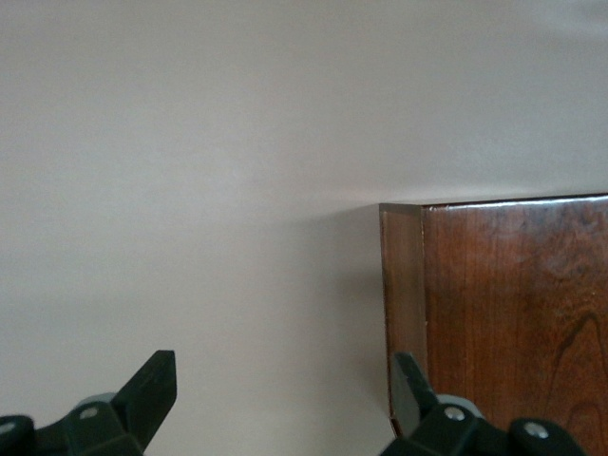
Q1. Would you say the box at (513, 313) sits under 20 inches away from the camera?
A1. Yes.

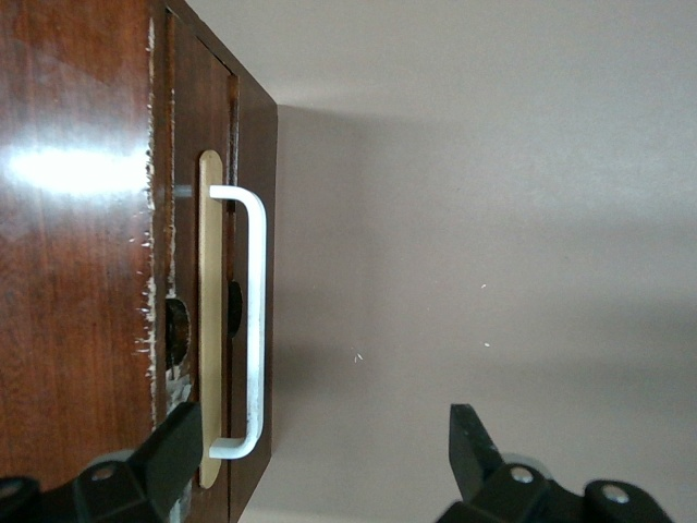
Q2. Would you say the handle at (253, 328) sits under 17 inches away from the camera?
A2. Yes.

